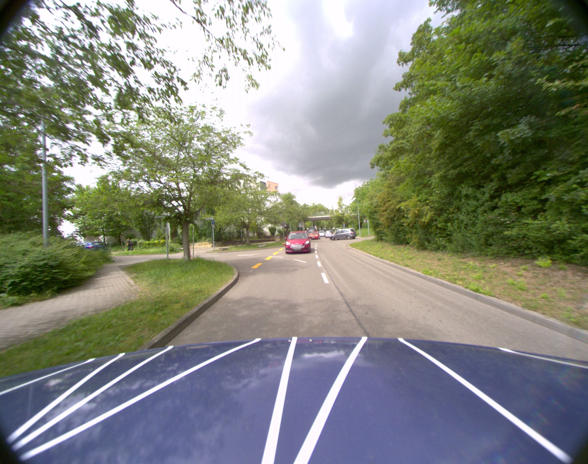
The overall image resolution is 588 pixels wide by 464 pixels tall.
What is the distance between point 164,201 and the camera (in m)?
8.12

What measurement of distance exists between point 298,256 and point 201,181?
28.9 ft

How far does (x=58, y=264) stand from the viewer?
5.98 m

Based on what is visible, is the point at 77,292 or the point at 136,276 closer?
the point at 77,292

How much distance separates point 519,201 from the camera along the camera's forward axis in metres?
5.40

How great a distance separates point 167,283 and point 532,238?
10.1 m

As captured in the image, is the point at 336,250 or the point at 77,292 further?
the point at 336,250

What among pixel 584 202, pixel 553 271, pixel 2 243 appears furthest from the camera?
pixel 2 243

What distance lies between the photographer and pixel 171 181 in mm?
6350

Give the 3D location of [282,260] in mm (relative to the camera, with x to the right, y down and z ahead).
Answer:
(-742, 1584, 12656)

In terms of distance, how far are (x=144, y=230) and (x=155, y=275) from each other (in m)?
25.1

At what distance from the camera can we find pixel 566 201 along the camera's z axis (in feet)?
13.7

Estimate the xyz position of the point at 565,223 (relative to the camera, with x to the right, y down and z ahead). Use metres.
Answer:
(5.70, -0.23, 4.36)

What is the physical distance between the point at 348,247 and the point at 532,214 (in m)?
12.8

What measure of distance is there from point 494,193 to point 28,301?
13.3 meters

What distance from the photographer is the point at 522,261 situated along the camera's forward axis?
558 centimetres

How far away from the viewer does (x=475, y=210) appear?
273 inches

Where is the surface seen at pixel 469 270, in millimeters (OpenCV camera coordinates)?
(4980, 1035, 5883)

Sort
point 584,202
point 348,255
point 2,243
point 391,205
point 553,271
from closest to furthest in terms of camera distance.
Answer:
point 584,202 < point 553,271 < point 2,243 < point 391,205 < point 348,255

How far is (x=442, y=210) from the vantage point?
27.0 feet

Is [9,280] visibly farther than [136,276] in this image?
No

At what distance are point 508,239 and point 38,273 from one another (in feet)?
39.9

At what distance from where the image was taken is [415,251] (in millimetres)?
10427
